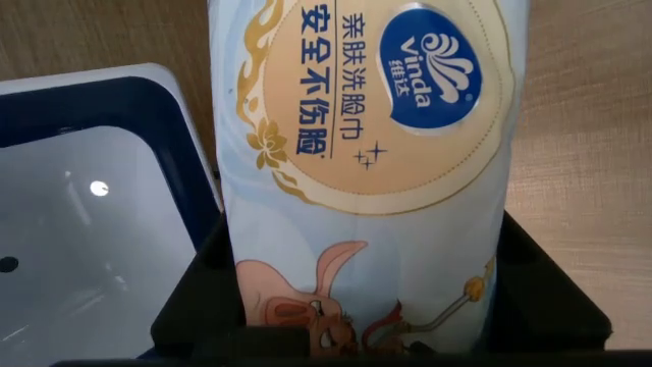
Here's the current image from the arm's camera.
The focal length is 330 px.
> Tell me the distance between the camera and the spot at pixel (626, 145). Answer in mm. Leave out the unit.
210
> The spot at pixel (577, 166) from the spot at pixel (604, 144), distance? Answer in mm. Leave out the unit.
21
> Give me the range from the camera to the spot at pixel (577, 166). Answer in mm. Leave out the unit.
229
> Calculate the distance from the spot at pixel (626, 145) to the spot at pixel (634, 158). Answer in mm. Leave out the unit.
10
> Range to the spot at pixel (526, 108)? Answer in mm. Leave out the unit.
236
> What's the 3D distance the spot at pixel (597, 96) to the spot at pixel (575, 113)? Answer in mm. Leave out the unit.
15
